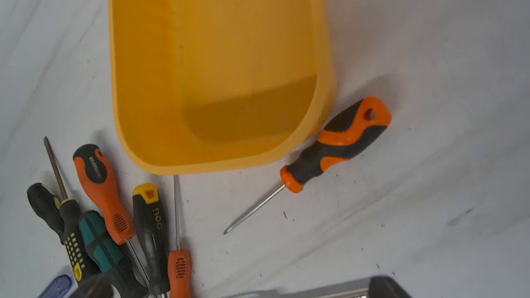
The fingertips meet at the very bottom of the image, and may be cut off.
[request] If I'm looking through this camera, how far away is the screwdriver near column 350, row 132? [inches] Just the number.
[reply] 7
